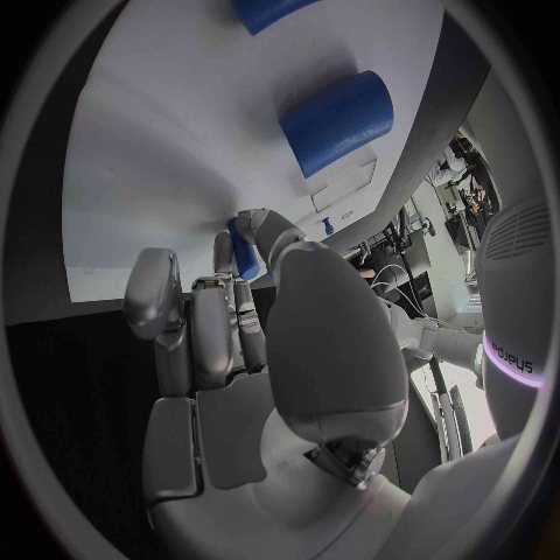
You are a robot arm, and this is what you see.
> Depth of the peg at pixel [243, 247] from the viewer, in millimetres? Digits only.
120
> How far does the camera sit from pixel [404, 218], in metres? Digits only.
0.653
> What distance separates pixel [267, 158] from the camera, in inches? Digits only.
3.8
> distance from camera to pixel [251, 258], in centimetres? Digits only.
11.9
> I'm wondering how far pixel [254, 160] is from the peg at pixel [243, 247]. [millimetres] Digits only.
53
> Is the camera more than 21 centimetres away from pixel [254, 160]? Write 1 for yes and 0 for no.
0
